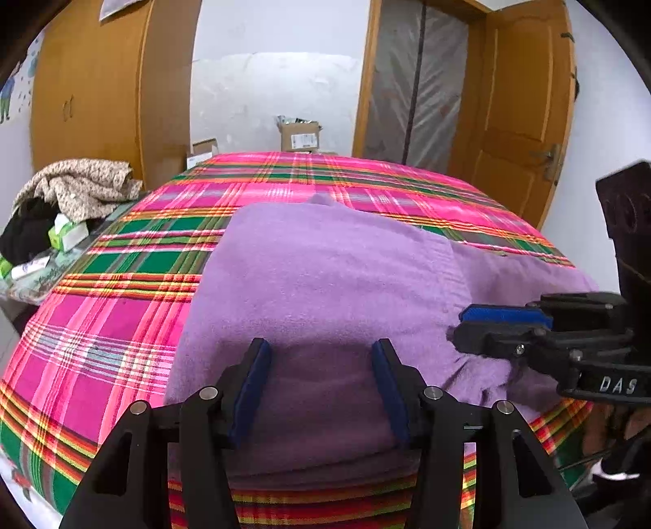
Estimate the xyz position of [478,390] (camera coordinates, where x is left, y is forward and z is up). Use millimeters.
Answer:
(-85, 109, -61)

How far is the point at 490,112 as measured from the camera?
1.03 metres

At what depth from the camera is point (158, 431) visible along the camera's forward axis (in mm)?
58

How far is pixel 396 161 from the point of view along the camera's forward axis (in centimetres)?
163.7

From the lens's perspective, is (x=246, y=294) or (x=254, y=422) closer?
(x=254, y=422)

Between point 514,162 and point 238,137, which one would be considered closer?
point 514,162

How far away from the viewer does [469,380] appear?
0.11 m

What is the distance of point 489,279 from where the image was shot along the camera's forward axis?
0.623 feet

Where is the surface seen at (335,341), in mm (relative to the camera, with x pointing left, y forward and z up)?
(-6, 121, -30)

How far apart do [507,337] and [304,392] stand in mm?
103

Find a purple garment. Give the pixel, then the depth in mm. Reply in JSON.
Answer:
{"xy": [325, 285], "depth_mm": 143}

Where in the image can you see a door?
(517,109)

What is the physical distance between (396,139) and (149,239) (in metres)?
1.77

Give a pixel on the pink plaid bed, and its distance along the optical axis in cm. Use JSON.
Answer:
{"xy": [121, 326], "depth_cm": 13.0}

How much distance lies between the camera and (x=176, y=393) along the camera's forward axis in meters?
0.09

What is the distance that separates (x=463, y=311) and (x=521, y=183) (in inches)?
50.75

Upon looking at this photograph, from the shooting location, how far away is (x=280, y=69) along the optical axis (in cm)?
97.8

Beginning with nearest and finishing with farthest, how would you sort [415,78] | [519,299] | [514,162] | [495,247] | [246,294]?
[246,294]
[519,299]
[495,247]
[514,162]
[415,78]

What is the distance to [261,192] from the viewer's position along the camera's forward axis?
33.9 cm

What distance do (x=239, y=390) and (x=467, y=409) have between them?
0.08m
